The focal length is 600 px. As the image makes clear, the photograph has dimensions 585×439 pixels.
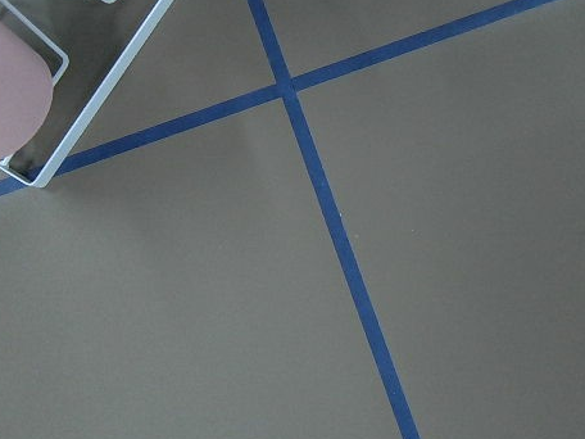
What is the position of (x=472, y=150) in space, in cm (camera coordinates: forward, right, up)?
(37.7, 11.6, 4.4)

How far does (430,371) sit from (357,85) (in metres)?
0.188

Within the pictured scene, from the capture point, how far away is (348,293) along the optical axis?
0.378 m

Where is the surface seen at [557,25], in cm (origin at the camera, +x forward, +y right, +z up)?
(37.7, 17.4, 12.8)

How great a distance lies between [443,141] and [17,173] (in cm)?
27.4

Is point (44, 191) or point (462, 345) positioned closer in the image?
point (462, 345)

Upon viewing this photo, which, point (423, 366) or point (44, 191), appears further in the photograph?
point (44, 191)

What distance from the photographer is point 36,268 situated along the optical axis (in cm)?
39.4

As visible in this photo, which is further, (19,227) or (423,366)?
(19,227)

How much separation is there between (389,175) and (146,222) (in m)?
0.159

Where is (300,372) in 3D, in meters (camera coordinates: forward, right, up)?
(0.378, 0.005, -0.096)

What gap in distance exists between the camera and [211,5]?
0.395 meters

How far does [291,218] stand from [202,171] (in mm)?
66

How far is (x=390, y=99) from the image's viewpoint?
0.383 metres

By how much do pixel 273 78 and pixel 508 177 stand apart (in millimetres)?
165

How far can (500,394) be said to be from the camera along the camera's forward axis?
0.368m

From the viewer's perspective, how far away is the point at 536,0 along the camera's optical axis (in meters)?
0.379

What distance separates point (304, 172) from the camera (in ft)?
1.261

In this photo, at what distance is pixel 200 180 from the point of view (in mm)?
389

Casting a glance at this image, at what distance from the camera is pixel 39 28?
15.80 inches

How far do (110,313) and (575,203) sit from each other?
0.994 feet
